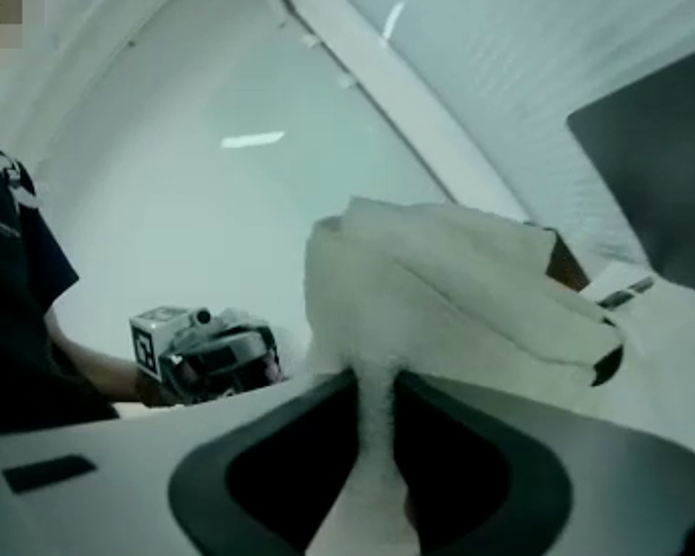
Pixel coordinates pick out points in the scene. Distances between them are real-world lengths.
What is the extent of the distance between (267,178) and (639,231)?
6.091ft

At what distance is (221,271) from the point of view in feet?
6.74

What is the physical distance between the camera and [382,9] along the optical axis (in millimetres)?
499

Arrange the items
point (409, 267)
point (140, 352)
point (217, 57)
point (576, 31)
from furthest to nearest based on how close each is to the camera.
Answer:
point (217, 57)
point (140, 352)
point (576, 31)
point (409, 267)

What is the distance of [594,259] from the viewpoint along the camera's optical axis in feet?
1.44

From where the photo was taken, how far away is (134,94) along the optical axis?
73.17 inches

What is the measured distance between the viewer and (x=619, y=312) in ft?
1.03

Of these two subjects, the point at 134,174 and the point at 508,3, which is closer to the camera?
the point at 508,3

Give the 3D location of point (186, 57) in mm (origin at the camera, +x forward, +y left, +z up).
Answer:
(1712, 1196, 1521)

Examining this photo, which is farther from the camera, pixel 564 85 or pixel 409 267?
pixel 564 85

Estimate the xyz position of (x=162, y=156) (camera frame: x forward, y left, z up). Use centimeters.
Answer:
(193.0, 136.0, 83.0)

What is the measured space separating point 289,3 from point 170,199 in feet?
5.06

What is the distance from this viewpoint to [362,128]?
1.58 meters

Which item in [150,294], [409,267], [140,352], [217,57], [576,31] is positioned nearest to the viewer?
[409,267]

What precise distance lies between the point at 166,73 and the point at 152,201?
956mm

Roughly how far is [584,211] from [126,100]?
2.91 metres

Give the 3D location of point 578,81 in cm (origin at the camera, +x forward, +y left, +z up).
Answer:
(24.0, -25.9, 21.1)

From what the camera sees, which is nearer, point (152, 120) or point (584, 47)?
point (584, 47)

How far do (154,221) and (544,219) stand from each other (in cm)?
239.9

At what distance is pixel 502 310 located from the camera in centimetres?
10.9

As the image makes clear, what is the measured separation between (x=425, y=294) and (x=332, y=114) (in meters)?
1.77

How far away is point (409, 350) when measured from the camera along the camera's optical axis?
0.11 m

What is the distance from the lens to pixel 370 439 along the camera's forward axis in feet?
0.36
